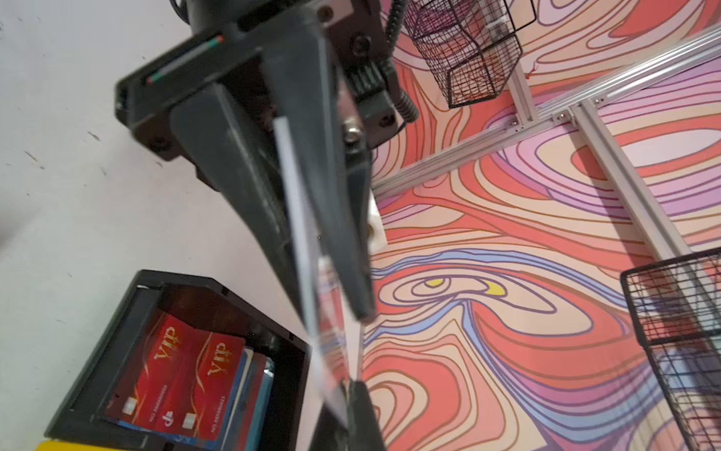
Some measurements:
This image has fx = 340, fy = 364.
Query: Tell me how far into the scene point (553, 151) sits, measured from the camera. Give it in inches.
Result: approx. 26.0 in
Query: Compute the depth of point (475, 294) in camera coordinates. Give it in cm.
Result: approx. 58.8 cm
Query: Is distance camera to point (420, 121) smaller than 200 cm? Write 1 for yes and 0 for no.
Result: 1
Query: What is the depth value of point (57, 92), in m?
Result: approx. 0.302 m
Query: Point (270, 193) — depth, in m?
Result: approx. 0.099 m
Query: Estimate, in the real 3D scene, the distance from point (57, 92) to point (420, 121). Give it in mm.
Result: approx. 604 mm
